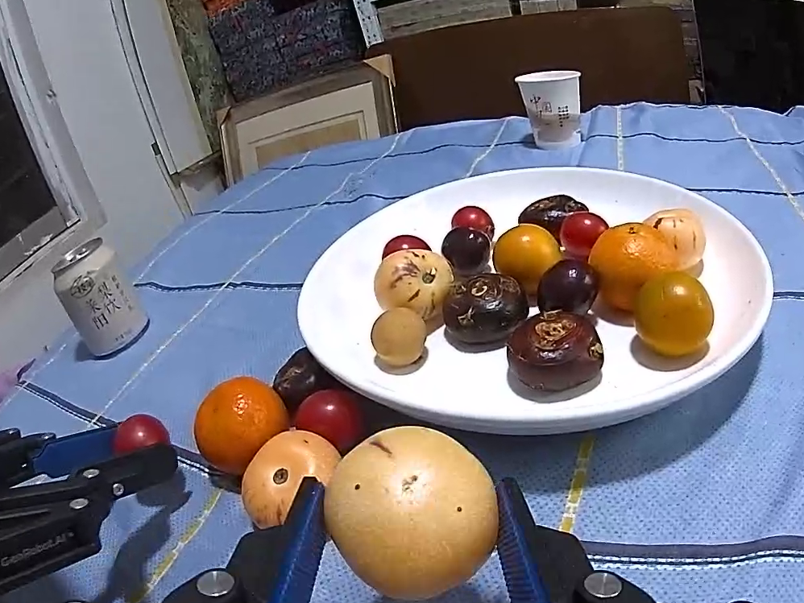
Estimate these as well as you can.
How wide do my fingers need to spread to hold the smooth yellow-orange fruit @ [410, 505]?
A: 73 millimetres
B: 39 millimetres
B

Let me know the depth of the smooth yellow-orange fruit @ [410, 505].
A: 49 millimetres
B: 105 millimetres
B

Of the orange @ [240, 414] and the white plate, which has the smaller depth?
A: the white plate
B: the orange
B

